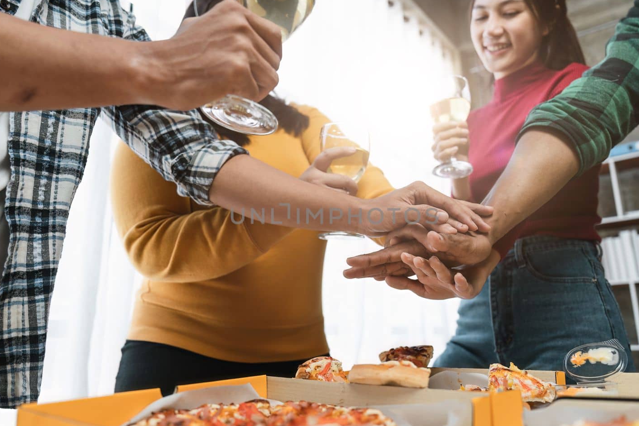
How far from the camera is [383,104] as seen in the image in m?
1.65

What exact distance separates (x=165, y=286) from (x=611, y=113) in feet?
3.49

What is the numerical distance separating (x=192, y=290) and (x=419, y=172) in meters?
0.73

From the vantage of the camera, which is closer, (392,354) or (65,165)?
(392,354)

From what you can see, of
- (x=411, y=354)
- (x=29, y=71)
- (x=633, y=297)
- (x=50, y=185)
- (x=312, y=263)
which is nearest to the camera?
(x=29, y=71)

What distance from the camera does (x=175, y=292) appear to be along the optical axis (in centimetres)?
93

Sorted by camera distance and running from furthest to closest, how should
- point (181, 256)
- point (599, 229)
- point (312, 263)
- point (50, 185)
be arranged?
point (599, 229) > point (312, 263) > point (181, 256) > point (50, 185)

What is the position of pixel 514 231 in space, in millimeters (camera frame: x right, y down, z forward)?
(442, 41, 994)

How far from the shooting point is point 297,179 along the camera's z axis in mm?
762

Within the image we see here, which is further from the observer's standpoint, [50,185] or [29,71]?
[50,185]

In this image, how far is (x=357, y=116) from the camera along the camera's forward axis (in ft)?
5.50

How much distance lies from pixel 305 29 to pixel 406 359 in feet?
4.68

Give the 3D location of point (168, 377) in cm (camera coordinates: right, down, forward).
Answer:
(-29, 32, 87)

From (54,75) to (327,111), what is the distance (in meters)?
1.31

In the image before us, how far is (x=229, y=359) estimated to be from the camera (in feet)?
2.94

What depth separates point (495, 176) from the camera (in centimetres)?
108

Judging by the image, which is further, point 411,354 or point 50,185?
point 50,185

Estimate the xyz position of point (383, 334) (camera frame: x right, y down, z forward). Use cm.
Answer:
(26, 49, 179)

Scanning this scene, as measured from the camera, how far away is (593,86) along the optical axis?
1001 millimetres

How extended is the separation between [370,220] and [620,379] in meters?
0.42

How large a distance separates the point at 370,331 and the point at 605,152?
3.56 ft

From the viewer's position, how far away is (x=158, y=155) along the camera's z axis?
762 mm

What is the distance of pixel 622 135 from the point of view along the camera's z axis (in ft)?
3.36
